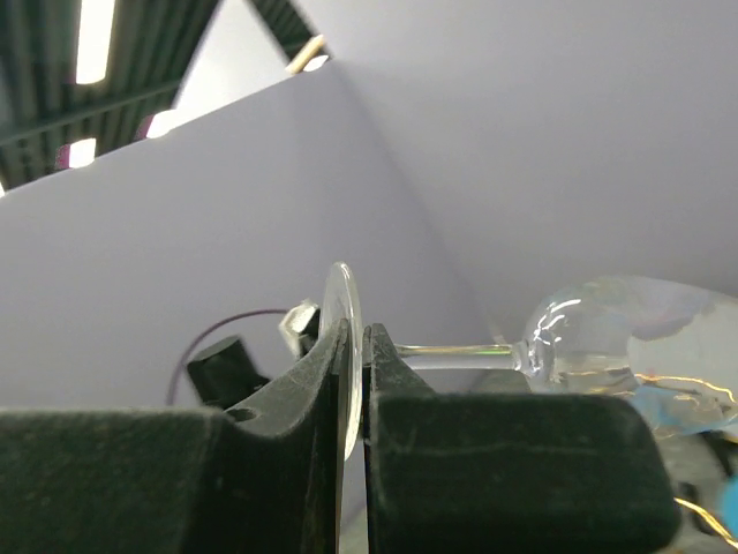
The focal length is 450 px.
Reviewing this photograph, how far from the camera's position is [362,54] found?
102.8cm

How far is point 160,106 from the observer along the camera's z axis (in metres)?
3.534

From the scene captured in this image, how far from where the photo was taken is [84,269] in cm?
78.2

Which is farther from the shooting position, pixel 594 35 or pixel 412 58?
pixel 412 58

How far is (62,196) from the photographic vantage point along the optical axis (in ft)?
2.555

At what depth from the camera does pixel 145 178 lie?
0.849 metres

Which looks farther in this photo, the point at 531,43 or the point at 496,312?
the point at 496,312

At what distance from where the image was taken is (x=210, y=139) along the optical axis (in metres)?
0.920

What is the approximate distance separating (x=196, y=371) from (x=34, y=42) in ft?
9.041

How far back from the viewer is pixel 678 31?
602 millimetres

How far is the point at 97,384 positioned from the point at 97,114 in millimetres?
3081

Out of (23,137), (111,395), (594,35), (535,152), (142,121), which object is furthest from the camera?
(142,121)

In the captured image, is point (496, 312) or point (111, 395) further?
point (496, 312)

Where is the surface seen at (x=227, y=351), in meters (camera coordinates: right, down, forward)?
(-0.166, 0.086, 0.500)

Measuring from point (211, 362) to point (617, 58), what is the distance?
0.708 metres

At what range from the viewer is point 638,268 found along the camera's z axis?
2.757 feet

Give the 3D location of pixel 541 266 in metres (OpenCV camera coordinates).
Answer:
(0.363, -0.017, 1.005)

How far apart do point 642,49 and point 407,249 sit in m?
0.636

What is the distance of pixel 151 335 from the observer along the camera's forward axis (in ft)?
2.702

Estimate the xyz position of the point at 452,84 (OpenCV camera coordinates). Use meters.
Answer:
(0.150, -0.377, 0.903)

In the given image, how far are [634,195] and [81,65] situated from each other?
121.90 inches

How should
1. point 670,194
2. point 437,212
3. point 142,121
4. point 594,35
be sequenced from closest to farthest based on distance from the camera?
point 594,35 < point 670,194 < point 437,212 < point 142,121

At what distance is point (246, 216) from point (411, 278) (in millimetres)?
425
